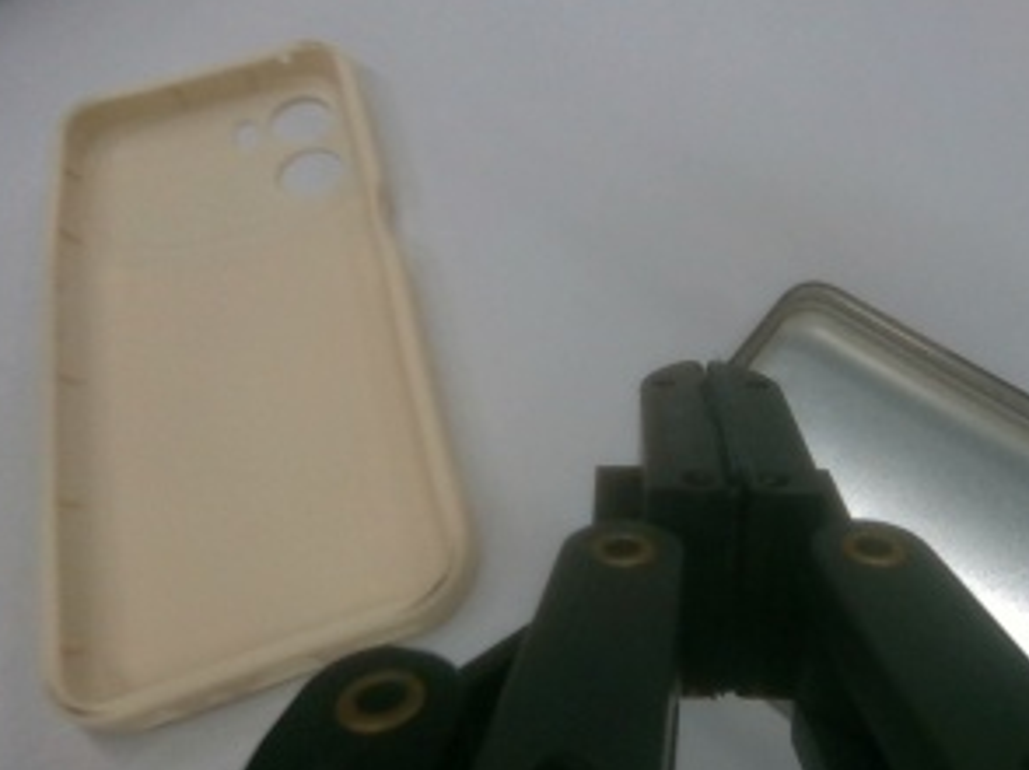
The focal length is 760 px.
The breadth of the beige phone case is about 86 mm.
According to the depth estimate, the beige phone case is 157 mm from the camera.
